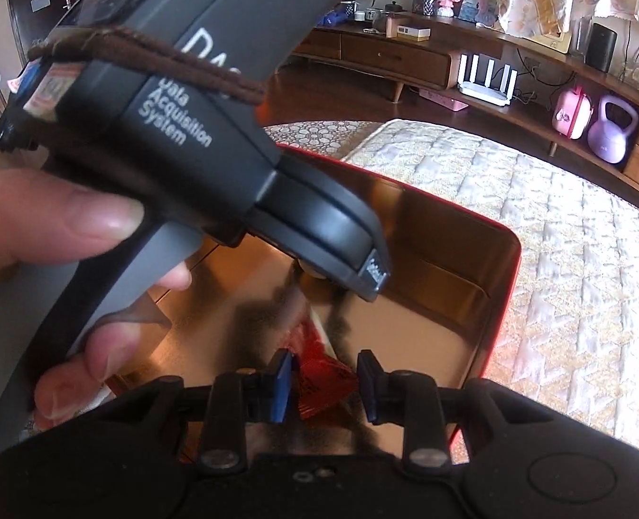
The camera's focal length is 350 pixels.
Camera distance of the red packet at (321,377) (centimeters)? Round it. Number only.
13
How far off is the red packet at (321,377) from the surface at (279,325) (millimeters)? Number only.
78
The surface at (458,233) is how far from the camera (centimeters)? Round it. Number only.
20
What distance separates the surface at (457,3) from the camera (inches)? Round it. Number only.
49
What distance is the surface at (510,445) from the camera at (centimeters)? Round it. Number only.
5
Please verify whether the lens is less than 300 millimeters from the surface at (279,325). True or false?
True.
